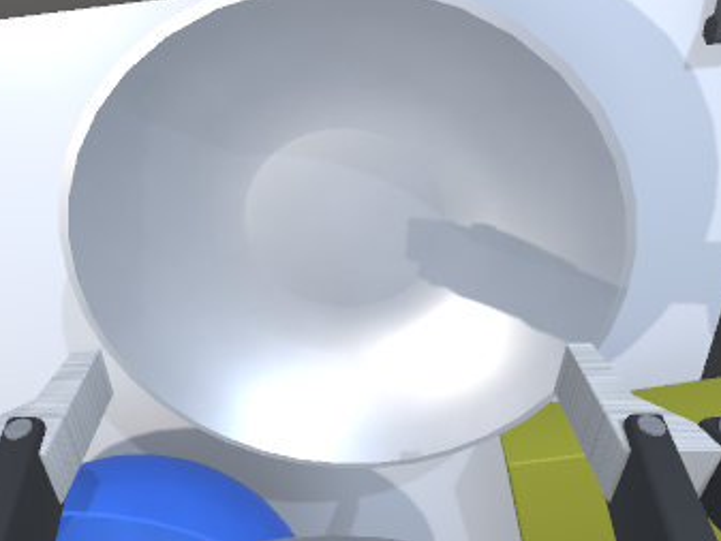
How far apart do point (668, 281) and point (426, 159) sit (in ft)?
0.366

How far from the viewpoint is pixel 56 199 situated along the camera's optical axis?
8.49 inches

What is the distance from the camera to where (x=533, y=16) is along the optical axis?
0.179 m

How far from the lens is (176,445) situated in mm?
293

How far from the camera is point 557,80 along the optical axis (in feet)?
0.486

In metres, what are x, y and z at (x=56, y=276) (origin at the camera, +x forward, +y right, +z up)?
(0.236, -0.133, -0.003)

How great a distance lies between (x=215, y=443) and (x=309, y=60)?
0.205 meters

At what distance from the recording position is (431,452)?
0.224 meters

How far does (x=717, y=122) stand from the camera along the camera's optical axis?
0.645ft

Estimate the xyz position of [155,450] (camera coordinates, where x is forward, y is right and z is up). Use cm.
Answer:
(29.5, -11.1, -9.7)

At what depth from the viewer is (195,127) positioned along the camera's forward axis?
18.4cm

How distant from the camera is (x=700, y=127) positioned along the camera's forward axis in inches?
7.77
